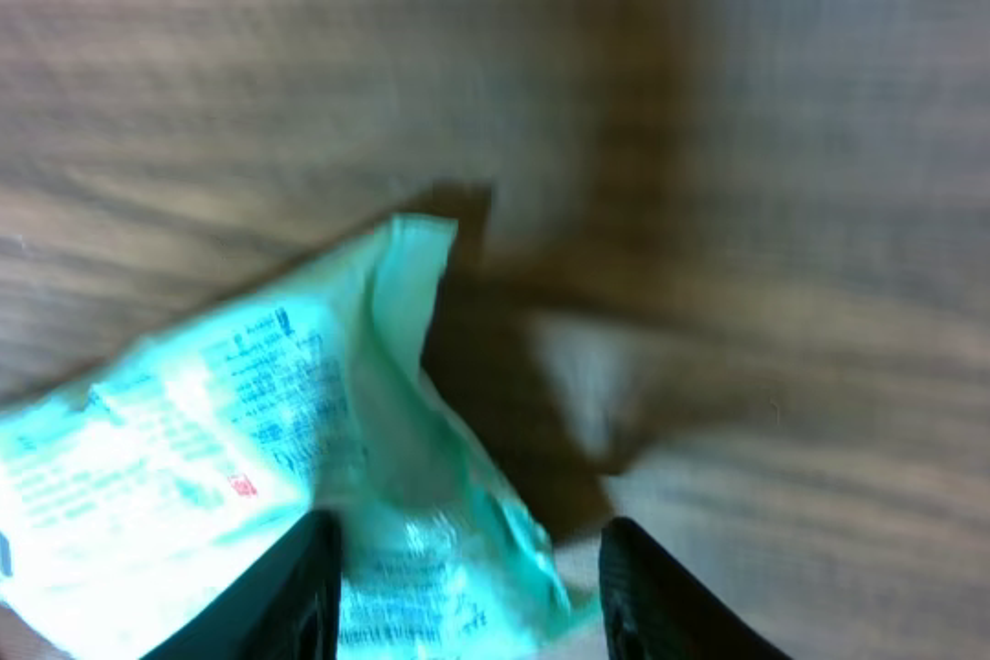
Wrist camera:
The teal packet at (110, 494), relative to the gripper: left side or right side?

I'd say left.

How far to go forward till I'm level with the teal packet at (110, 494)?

0.7 in more.

